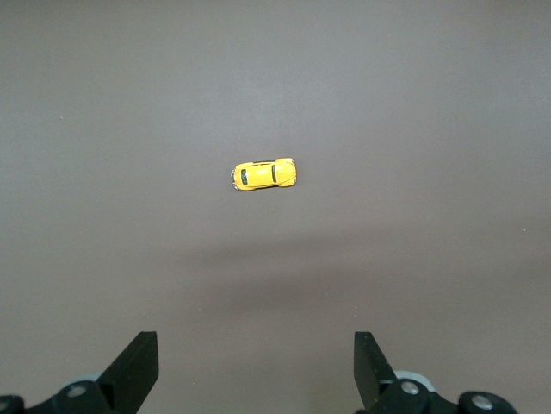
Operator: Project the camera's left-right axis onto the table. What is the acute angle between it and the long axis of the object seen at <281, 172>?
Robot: About 6°.
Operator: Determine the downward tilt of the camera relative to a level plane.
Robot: About 82°.
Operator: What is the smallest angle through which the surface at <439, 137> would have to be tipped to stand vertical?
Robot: About 90°.
